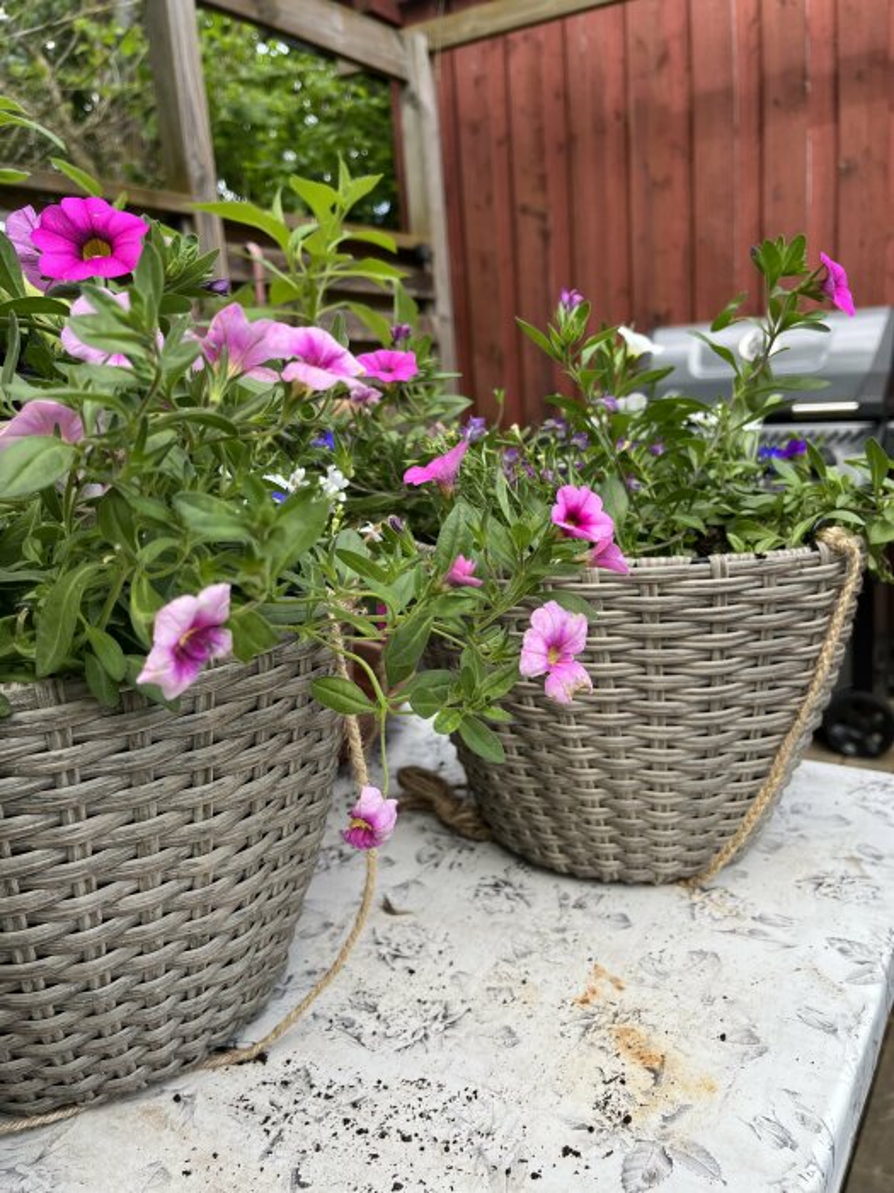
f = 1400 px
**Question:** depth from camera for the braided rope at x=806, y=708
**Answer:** ~91.6 centimetres.

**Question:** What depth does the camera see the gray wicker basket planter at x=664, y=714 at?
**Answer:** ~89.5 centimetres.

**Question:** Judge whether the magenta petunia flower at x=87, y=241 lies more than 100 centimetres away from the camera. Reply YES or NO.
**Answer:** NO.

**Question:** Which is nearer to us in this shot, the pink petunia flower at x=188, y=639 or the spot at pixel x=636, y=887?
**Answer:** The pink petunia flower at x=188, y=639.

